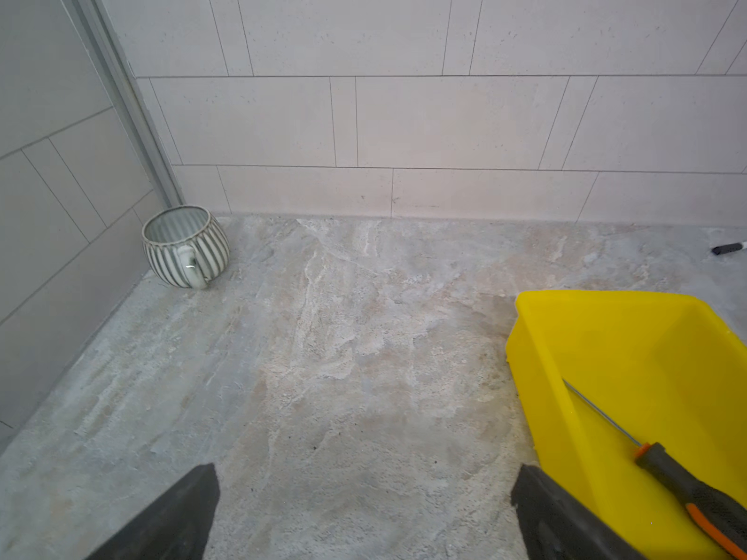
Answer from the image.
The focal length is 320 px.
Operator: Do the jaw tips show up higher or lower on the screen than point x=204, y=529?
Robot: higher
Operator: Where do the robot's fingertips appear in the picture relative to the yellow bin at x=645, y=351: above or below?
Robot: below
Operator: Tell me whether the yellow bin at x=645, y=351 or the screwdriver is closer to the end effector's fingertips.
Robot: screwdriver
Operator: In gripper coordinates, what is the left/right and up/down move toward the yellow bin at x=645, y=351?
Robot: right: 0.302 m and down: 0.120 m
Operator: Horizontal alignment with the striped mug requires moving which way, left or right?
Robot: left
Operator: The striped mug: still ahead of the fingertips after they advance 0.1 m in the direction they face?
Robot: yes
